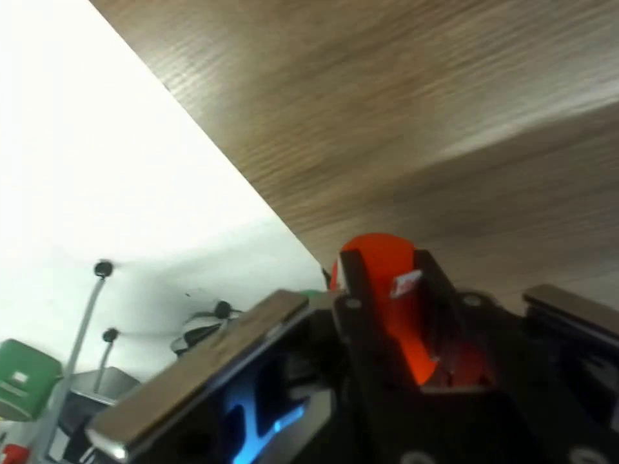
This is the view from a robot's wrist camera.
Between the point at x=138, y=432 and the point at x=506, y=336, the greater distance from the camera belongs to the point at x=506, y=336.
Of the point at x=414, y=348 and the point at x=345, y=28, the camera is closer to the point at x=414, y=348.
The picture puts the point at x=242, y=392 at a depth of 95 millimeters.
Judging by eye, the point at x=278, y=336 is 110 millimeters from the camera.
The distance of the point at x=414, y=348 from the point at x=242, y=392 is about 37 millimeters.
